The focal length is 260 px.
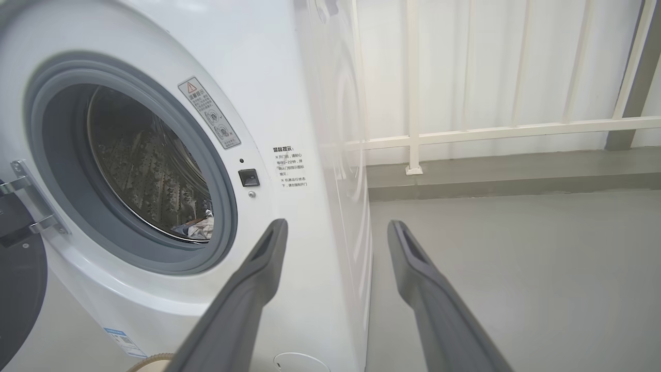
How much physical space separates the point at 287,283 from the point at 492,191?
1009 mm

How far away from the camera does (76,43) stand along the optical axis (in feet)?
0.867

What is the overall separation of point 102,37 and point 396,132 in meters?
1.069

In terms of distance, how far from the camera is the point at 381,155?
1.273 metres

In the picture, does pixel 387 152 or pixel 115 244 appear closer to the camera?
pixel 115 244

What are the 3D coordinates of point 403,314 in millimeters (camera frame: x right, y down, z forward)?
(187, 275, 643)

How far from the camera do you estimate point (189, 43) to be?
0.228 meters

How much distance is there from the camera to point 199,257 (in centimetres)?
40.0

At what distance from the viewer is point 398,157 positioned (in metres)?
1.259

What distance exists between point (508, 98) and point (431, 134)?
322 millimetres

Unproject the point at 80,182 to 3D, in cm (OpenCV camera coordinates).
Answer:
(-42.6, -4.2, 41.8)

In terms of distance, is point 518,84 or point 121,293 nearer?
point 121,293

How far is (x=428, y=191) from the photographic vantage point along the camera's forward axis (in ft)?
3.610

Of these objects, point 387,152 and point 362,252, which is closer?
point 362,252

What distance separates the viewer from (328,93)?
0.294 m

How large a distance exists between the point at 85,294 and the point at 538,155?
1.646 meters

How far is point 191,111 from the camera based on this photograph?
28.1 cm

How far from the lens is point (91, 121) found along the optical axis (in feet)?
1.376

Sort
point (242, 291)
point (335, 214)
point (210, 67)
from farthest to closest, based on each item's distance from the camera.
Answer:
point (335, 214), point (210, 67), point (242, 291)

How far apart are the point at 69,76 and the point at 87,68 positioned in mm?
30

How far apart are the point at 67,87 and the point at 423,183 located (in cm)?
108.4

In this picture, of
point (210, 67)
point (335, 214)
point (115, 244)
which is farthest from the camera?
point (115, 244)

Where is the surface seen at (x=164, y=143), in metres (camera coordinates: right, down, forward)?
(-0.466, -0.179, 0.704)
